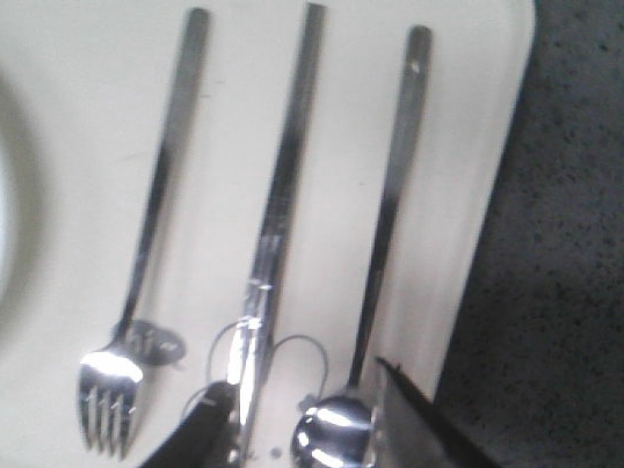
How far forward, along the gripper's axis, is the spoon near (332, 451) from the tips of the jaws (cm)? Approx. 8.3 centimeters
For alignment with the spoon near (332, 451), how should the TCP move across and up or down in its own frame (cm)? Right 0.9 centimeters; down 7.3 centimeters
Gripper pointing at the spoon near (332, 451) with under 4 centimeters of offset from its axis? No
